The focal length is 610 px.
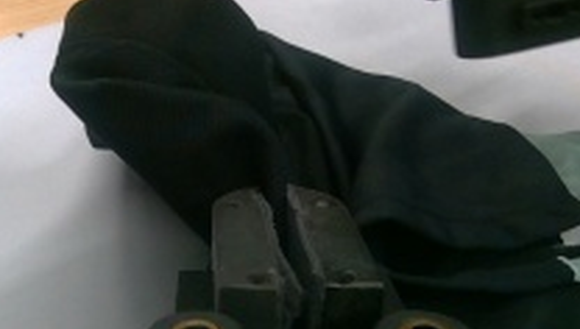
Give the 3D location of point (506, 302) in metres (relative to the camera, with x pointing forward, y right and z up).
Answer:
(0.190, 0.065, -0.042)

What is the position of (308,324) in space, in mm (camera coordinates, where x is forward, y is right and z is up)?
(84, 2, -22)

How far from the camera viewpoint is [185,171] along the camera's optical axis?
127mm

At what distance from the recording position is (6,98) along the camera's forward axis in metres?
0.225

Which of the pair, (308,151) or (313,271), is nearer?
(313,271)

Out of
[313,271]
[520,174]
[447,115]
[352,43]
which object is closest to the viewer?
[313,271]

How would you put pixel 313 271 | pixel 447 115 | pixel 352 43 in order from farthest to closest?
pixel 352 43 → pixel 447 115 → pixel 313 271

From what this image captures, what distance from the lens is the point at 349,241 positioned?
0.311ft

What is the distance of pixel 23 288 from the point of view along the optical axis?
0.174 metres

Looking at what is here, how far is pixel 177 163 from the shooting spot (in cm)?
12.7

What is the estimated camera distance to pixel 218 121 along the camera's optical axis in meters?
0.123

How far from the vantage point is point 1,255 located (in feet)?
0.588

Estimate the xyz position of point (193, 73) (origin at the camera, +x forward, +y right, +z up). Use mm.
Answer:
(136, -22, 20)

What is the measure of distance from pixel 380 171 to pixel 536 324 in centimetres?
6.7

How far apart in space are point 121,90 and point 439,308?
0.116 meters

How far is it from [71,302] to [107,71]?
3.26 inches

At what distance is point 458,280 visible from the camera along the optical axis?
186 mm

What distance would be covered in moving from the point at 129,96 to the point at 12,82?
0.441ft

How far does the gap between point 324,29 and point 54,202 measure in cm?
18.5

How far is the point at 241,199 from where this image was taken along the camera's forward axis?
0.379 feet

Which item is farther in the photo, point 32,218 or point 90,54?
point 32,218

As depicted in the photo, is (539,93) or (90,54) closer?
(90,54)

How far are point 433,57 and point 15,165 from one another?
0.232 meters
